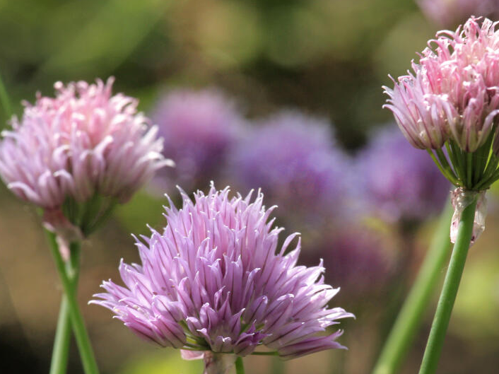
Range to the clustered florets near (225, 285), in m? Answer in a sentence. The distance between the camera and the clustered florets near (225, 285) comes out to 0.155 m.
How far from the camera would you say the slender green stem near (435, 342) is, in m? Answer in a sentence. By my estimate, the slender green stem near (435, 342) is 0.149 m from the camera.
